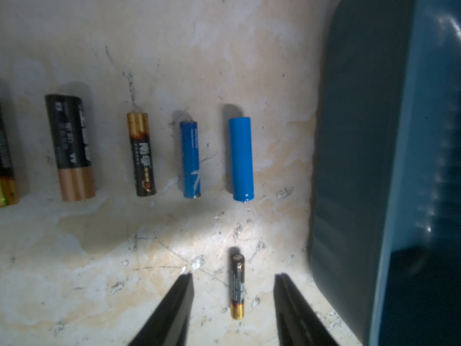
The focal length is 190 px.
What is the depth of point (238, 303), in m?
0.137
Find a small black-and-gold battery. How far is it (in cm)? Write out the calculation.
Pixel: (236, 287)
Edge pixels: (236, 252), (236, 319)
Apparent size = 319 − 252 = 67 px
Real size ≈ 4.6 cm
Depth = focal length × real size / apparent size = 190 × 4.6 / 67 = 13.0 cm
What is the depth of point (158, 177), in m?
0.117
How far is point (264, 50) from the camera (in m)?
0.124
